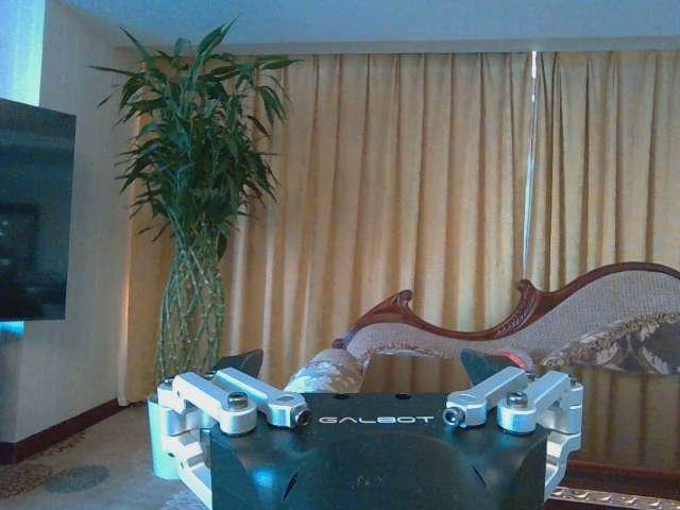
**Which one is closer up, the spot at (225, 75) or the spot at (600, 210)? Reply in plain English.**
The spot at (225, 75) sits closer.

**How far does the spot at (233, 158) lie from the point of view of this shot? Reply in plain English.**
Depth: 1.98 meters.

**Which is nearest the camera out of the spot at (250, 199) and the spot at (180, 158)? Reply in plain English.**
The spot at (180, 158) is closer.

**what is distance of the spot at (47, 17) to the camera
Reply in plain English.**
It's 2.05 meters away.

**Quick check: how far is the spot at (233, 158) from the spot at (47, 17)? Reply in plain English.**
Around 1.18 meters, point to point.

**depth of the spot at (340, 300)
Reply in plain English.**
The spot at (340, 300) sits about 2.60 meters away.

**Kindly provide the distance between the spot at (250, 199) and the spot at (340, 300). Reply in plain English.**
They're about 0.86 meters apart.

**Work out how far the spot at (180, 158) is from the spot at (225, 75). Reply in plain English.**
Looks like 0.56 meters.

